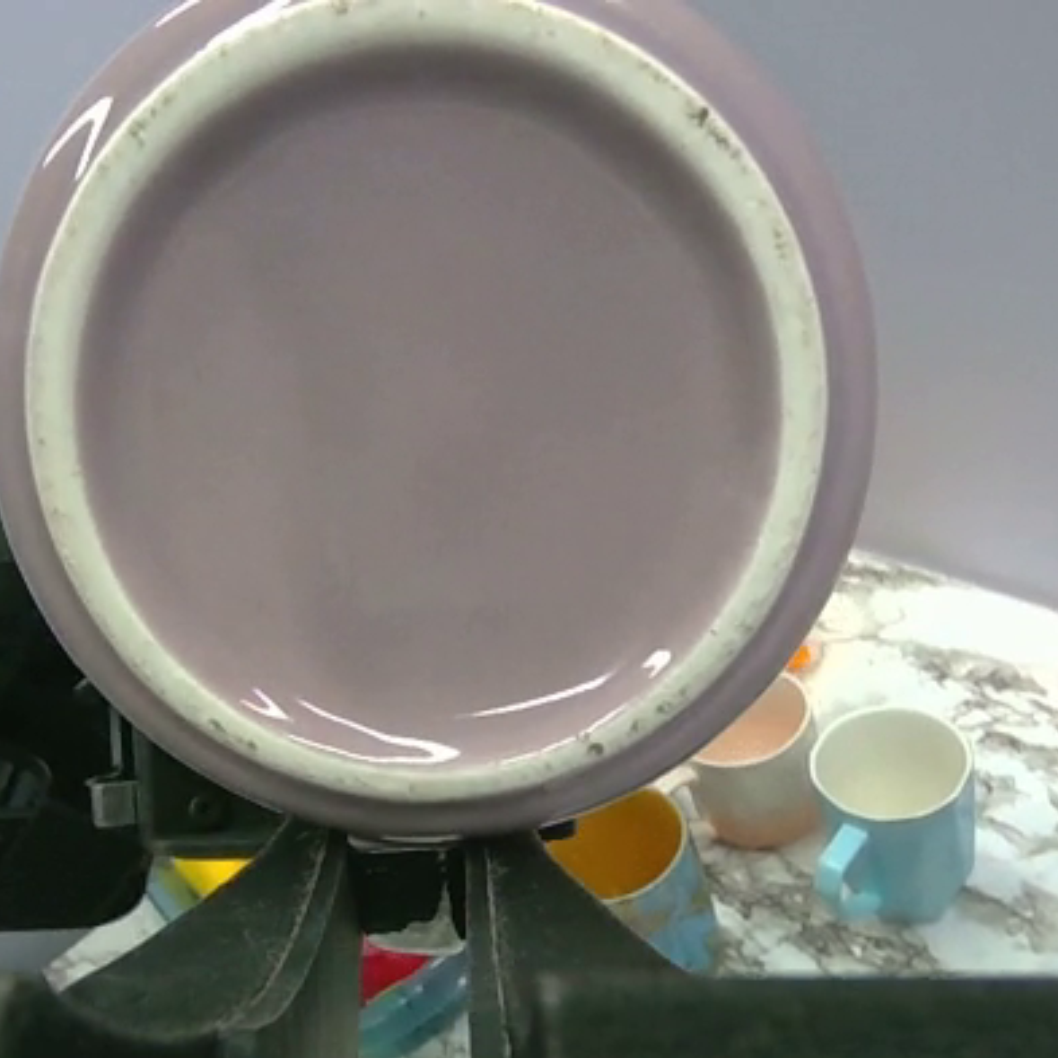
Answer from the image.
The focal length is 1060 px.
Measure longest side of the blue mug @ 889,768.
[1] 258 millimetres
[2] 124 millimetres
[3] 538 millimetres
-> 2
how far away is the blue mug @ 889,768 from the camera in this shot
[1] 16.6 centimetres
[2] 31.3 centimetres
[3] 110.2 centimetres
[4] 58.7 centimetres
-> 4
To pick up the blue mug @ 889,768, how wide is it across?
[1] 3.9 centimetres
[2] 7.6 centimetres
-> 2
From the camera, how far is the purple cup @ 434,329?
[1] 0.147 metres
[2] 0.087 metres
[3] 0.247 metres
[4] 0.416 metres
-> 2
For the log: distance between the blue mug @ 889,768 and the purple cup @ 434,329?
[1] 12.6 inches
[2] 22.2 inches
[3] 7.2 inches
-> 2
